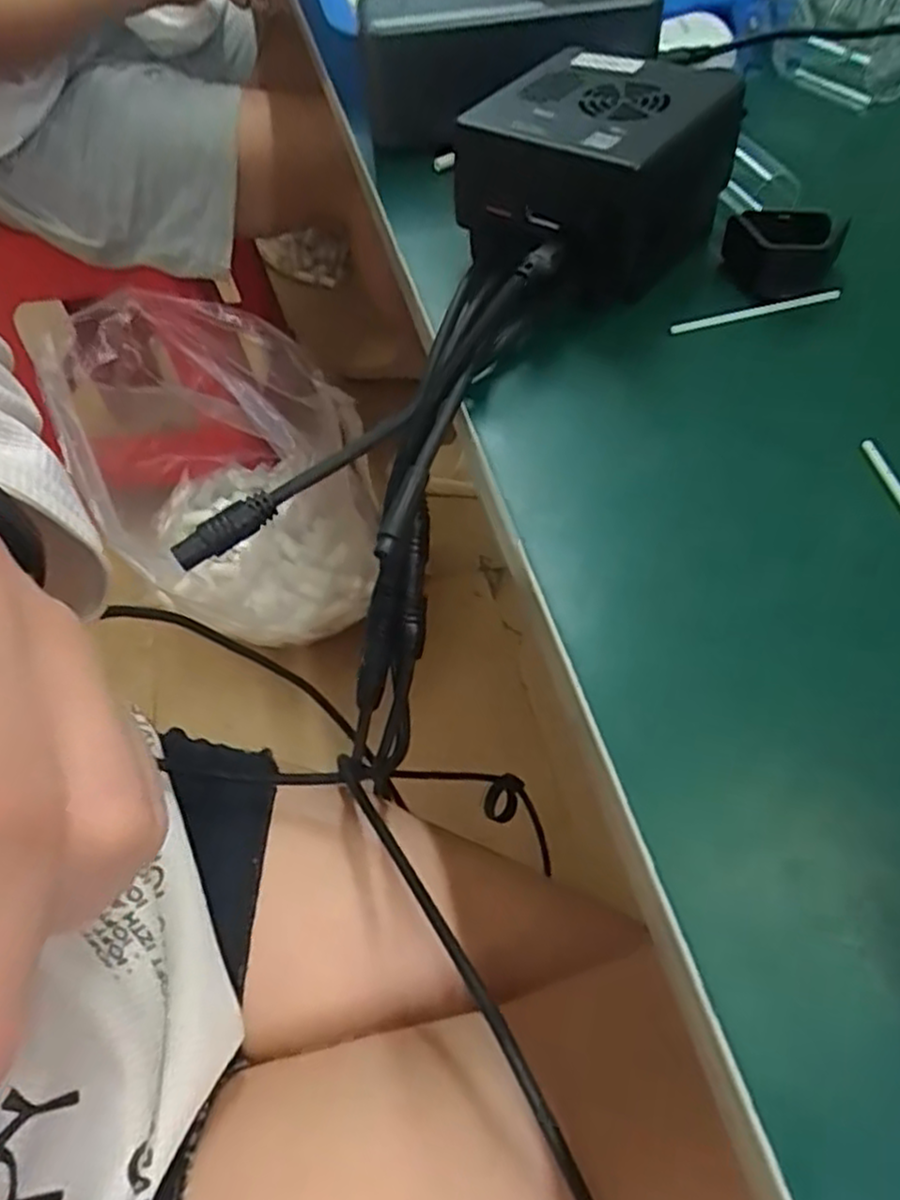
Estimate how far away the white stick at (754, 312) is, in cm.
25.3
